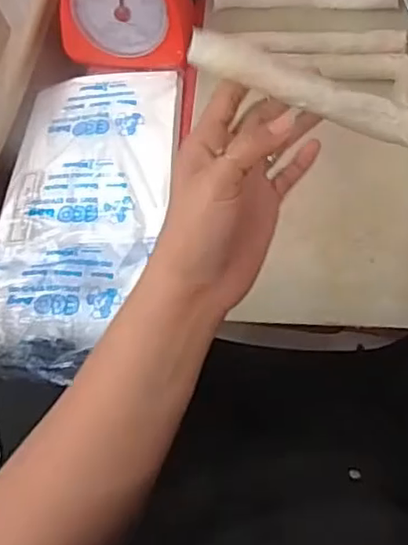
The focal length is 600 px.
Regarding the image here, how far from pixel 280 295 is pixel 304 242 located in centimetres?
5.7

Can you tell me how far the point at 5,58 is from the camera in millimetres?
665

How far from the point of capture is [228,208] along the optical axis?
0.35 meters

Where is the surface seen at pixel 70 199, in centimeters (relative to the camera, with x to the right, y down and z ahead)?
(-13.3, -7.9, 63.7)

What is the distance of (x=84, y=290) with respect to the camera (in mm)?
601

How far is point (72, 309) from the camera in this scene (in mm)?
601

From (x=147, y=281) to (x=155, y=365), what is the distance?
51 mm

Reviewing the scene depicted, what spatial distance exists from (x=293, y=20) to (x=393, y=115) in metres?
0.33

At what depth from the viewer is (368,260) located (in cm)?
59.0

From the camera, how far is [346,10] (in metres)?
0.64

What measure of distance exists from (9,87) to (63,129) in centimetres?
8.4

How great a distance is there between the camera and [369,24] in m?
0.64

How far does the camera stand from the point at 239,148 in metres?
0.34

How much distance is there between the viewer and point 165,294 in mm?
372

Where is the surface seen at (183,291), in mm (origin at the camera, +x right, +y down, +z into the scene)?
(-10, 8, 373)

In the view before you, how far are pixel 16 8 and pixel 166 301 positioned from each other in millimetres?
434

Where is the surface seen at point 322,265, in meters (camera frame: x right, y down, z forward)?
(0.117, -0.009, 0.590)

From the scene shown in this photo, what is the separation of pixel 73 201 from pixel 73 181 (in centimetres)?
2.1
